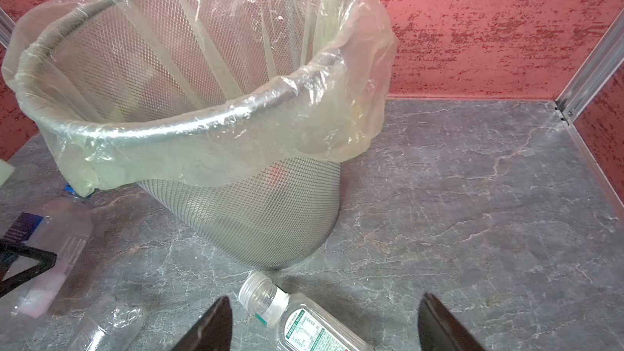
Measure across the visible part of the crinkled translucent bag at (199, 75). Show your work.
Actual size ~ 30.1 cm
Endpoints: (36, 7), (368, 145)
Size in the image = sqrt((368 - 36)**2 + (145 - 7)**2) = 360 px
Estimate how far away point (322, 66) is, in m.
0.154
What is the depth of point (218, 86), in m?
0.373
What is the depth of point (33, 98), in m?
0.161
